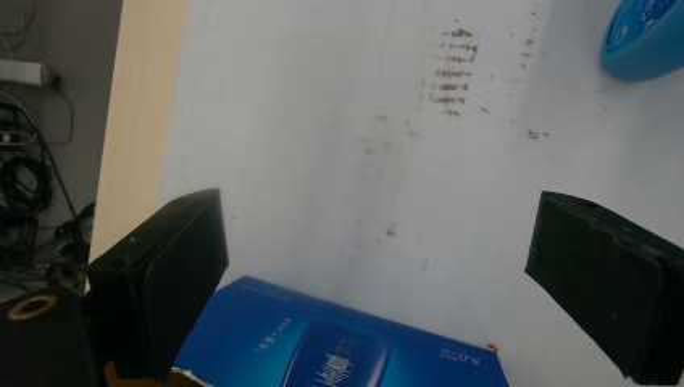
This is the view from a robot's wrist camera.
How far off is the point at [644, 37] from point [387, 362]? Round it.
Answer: 27cm.
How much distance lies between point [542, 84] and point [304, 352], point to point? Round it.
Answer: 28cm.
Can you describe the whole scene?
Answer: Two dark gripper jaws are open above a white surface marked with brownish smudges. A blue package with pale printing sits at the bottom, and part of another blue object shows at the top right. On the left, past a light wood-coloured edge, there are tangled cables on a grey floor.
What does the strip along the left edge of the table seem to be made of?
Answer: Light wood or a wood-look material
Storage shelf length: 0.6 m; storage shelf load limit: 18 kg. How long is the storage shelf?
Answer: The storage shelf is 0.6 m long.
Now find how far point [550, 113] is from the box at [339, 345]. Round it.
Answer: 25cm.
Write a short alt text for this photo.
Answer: An open gripper hovers over a smudged white tabletop with blue items near its edges.
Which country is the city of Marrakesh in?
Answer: Morocco
